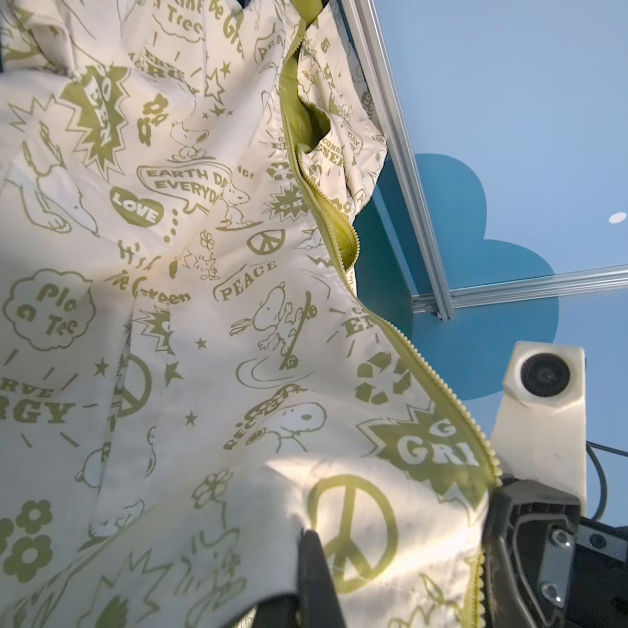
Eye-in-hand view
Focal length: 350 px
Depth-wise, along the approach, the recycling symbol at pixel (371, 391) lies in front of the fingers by 5.6 cm.
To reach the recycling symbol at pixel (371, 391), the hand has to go right.
